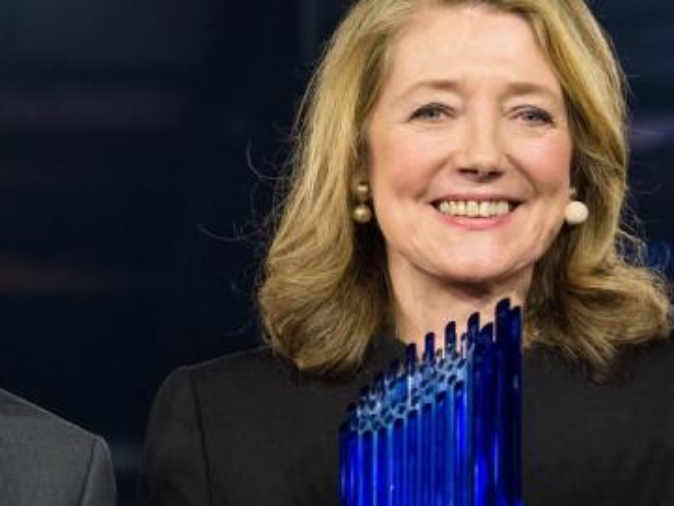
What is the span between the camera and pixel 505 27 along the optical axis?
6.94 feet

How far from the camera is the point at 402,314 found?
2.18 m

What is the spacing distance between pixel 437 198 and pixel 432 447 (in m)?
0.38

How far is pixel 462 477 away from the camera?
5.58 ft

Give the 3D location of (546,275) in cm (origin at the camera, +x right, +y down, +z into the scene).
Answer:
(19, 2, 221)

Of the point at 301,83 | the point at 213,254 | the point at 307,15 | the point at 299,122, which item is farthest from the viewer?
the point at 213,254

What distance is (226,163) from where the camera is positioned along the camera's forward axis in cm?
800

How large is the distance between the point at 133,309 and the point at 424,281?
685cm

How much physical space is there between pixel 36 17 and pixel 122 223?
1.26m

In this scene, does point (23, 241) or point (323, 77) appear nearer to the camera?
point (323, 77)

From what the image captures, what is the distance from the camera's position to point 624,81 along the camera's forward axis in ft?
7.31

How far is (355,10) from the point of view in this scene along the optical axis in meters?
2.22

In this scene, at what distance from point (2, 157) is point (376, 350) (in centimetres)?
640

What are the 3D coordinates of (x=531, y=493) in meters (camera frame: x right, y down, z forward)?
(0.17, 0.21, 2.14)

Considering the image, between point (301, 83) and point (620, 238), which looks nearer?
point (620, 238)

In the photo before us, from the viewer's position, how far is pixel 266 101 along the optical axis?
755 centimetres

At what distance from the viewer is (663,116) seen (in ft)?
26.4

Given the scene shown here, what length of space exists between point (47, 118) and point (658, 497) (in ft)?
21.2

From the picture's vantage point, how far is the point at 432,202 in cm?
208

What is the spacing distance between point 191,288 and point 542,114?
6.56m

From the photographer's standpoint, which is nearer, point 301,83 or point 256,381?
point 256,381

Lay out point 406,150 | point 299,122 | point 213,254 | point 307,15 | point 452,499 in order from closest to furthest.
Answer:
point 452,499
point 406,150
point 299,122
point 307,15
point 213,254

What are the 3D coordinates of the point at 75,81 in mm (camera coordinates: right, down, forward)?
(-881, -581, 8098)
